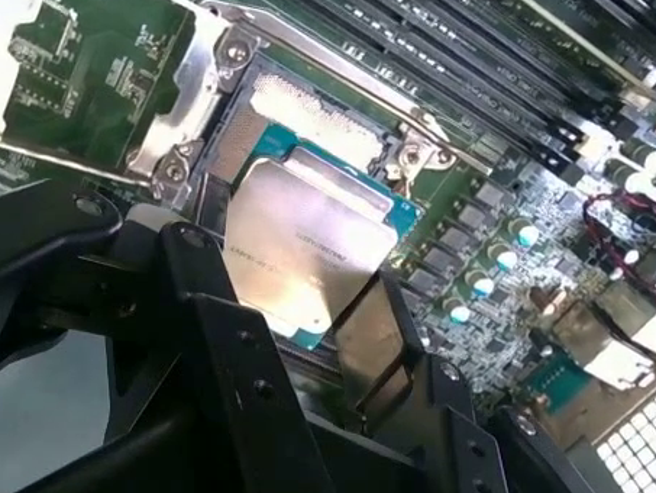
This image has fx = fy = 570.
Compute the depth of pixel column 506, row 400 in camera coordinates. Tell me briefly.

Approximately 27.2 cm.

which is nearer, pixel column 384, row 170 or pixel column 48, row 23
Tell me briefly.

Pixel column 48, row 23.

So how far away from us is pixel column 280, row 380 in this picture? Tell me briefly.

It's 8.1 cm away.

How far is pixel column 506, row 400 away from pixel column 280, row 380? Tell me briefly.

The distance is about 21.8 cm.

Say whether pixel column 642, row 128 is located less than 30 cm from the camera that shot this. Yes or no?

Yes.

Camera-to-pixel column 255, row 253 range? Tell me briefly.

The depth is 14.5 cm.

